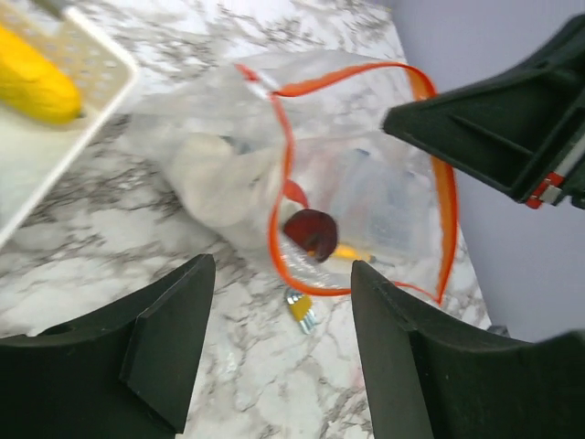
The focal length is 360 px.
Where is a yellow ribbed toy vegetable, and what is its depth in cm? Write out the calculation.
Position in the image: (35, 87)
Edges: (12, 107), (48, 59)
Span in pixels = √((48 - 12)² + (107 - 59)²) = 60 px
Physical span ≈ 4.6 cm
Distance from the camera = focal length · physical span / span in pixels = 360 · 4.6 / 60 = 27.6 cm
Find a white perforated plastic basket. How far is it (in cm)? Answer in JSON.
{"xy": [37, 151], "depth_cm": 30.2}
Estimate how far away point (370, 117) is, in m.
0.639
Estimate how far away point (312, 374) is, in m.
0.434
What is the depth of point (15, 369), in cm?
4.7
